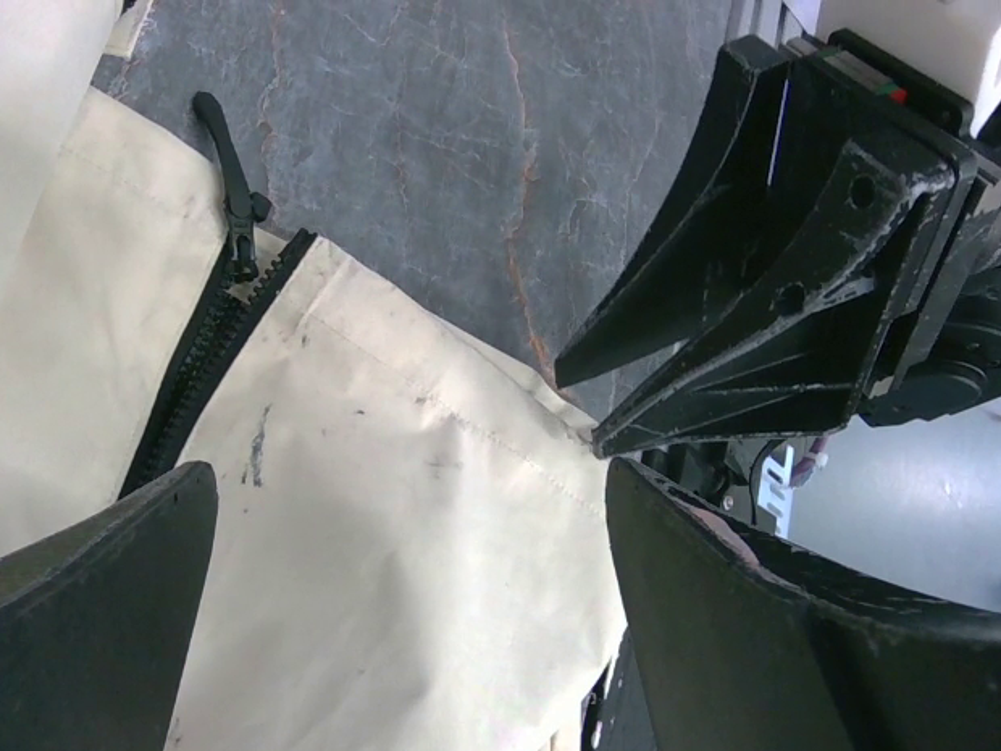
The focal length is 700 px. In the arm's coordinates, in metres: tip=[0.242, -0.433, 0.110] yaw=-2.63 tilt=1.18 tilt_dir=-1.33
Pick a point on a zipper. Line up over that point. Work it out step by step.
Zipper: pixel (242, 286)
Spot straight below the gripper: (282, 496)
Error right in the image: about -0.008 m
Error up in the image: about 0.071 m
Image right, in the arm's axes = (cos(yaw), sin(yaw)) = (cos(-2.63), sin(-2.63)) = (-0.872, -0.490)
Image up, in the arm's axes = (-sin(yaw), cos(yaw)) = (0.490, -0.872)
Move = error right * image right + error up * image up = -0.008 * (-0.872, -0.490) + 0.071 * (0.490, -0.872) = (0.042, -0.058) m
New position = tip + move = (0.242, -0.433) + (0.042, -0.058) = (0.284, -0.491) m
Distance to move = sqrt(0.042^2 + (-0.058)^2) = 0.072 m
Lined up before moving (within 0.02 m)? 0.072 >= 0.02, so no
